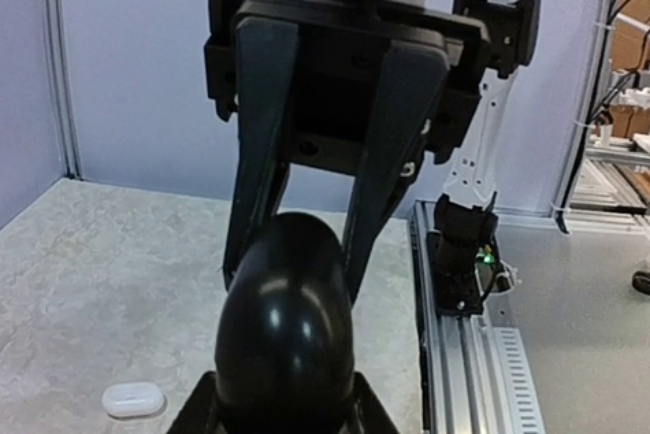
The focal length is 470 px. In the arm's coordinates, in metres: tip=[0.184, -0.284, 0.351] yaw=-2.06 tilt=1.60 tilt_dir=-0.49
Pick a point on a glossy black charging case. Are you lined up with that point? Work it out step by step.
Glossy black charging case: at (285, 337)
Going straight down, the gripper lands at: (282, 394)
Gap right in the picture ≈ -0.001 m
Gap up in the picture ≈ -0.012 m (as if seen from straight overhead; perspective puts the point's pixel above the landing spot)
Picture right, in the arm's axes = (cos(yaw), sin(yaw)) = (cos(-2.06), sin(-2.06)) = (-0.470, -0.883)
Picture up, in the arm's axes = (-sin(yaw), cos(yaw)) = (0.883, -0.470)
Move = gap right × picture right + gap up × picture up = -0.001 × (-0.470, -0.883) + (-0.012) × (0.883, -0.470) = (-0.010, 0.007) m
New position = tip + move = (0.184, -0.284) + (-0.010, 0.007) = (0.174, -0.277) m
Distance to move = √((-0.010)² + 0.007²) = 0.012 m
Lined up (within 0.02 m)? 0.012 < 0.02, so yes
